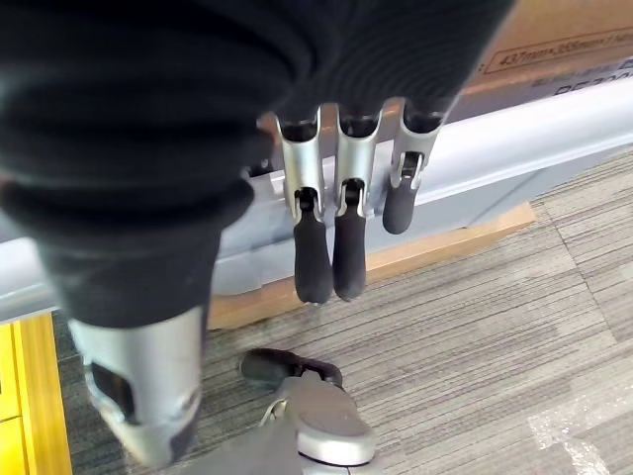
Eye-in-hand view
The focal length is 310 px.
From the camera's point of view, is the spot at pixel (582, 106) or the spot at pixel (176, 384) farther away? Tell me briefly.
The spot at pixel (582, 106), by depth.
Find the distance between the spot at pixel (567, 276) and the camera. Tell me briefly.
I'd estimate 70.0cm.
How far is it from the spot at pixel (582, 106) over to the spot at pixel (571, 212)? Tell me briefly.
About 80.3cm.
Check whether the distance from the camera to the spot at pixel (260, 218) is below 7cm.
no
Quick one: the spot at pixel (296, 168) nearer the lens than the spot at pixel (387, 180)?
yes
Looking at this photo, what's the depth of the spot at pixel (571, 212)? Tell me briefly.
Approximately 74.6cm.
